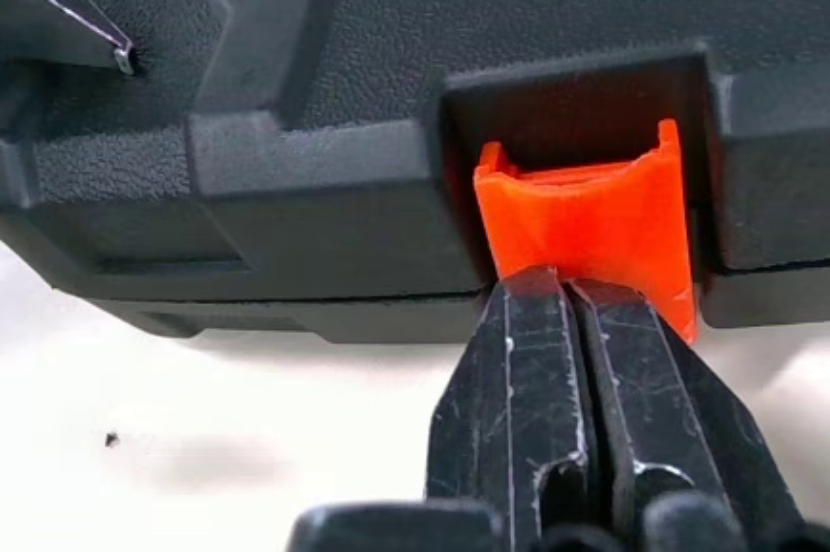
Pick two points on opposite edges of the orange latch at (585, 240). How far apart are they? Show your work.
Actual size ≈ 2.6 cm
Endpoints: (489, 250), (687, 230)
Size in pixels = sqrt((687 - 489)^2 + (250 - 230)^2) = 199 px
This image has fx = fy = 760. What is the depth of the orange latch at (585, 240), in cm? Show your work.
Distance from the camera = focal length * actual size / size in pixels = 760 * 2.6 / 199 = 9.9 cm
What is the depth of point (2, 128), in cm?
12.4
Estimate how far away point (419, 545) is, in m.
0.050
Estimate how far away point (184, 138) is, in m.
0.114
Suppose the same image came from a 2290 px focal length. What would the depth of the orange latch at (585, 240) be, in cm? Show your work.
Distance from the camera = focal length * actual size / size in pixels = 2290 * 2.6 / 199 = 29.9 cm
